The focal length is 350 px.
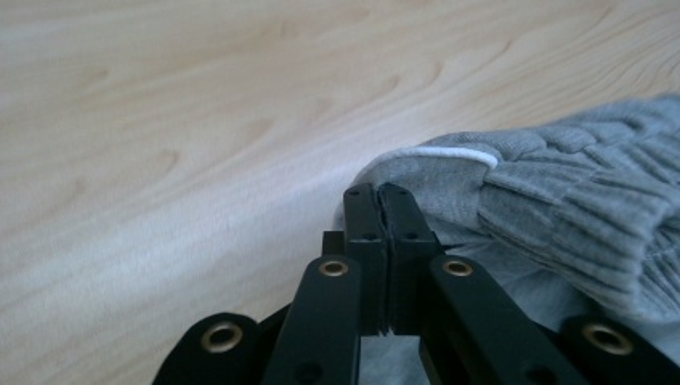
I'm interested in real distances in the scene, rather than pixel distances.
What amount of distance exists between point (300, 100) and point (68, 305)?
14.5 cm

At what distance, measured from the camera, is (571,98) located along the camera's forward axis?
229 millimetres

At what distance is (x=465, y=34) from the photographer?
24.1 centimetres

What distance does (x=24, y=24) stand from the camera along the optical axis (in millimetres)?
193

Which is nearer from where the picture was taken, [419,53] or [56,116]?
[56,116]

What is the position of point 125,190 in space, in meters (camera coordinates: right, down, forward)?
(-0.101, -0.001, 0.164)

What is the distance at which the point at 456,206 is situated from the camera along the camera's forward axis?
0.16 m

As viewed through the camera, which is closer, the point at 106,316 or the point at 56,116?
the point at 106,316

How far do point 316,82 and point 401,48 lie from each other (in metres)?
0.07

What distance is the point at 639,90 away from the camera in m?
0.24

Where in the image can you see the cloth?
(563,193)

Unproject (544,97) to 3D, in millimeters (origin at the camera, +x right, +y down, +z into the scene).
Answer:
(134, -63, 227)

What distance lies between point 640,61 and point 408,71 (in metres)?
0.18

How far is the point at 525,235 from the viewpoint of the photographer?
0.455ft

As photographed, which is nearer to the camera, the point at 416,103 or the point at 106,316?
the point at 106,316

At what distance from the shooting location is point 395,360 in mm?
139

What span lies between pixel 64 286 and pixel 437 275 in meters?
0.15

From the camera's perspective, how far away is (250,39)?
0.695 ft
